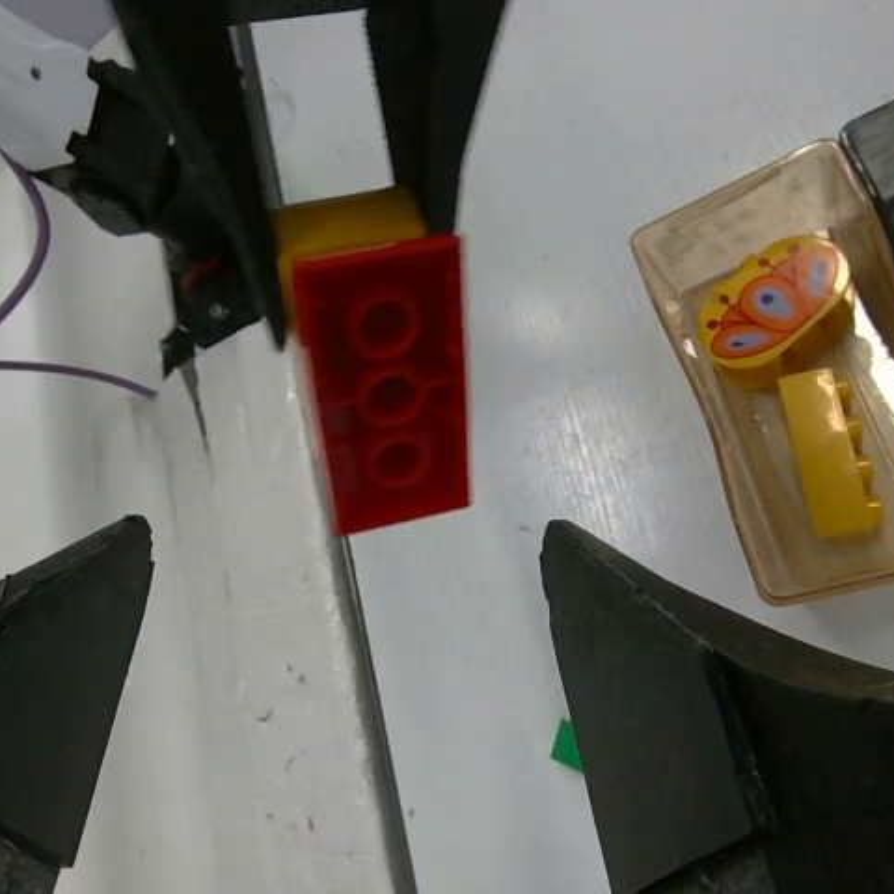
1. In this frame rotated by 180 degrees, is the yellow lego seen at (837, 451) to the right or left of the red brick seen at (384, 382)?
Left
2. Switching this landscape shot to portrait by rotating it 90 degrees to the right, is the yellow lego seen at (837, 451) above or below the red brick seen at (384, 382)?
Below
